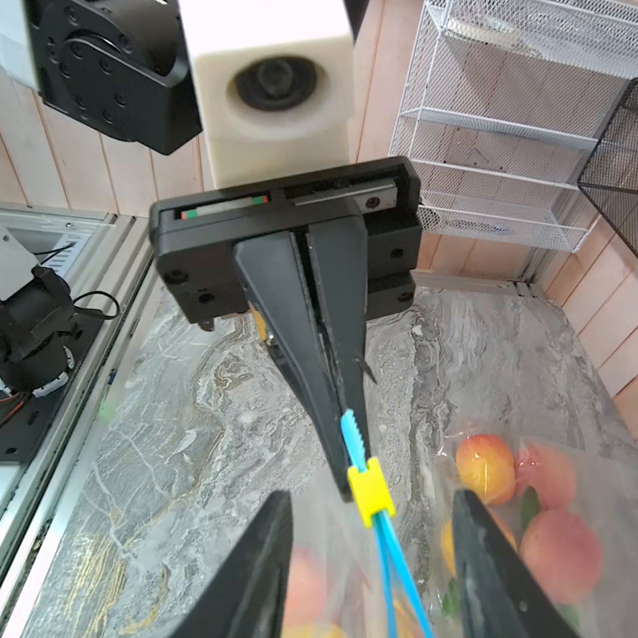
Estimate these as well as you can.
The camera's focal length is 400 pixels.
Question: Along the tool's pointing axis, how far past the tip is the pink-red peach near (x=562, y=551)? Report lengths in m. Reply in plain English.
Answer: Along the tool axis, the pink-red peach near (x=562, y=551) sits beyond the tool tip by 0.186 m.

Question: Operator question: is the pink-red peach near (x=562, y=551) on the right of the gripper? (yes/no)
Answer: Yes.

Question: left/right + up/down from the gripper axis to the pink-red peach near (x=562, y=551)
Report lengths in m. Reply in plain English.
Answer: To line the gripper up with the pink-red peach near (x=562, y=551) in its own frame, it should move 0.186 m right and 0.315 m down.

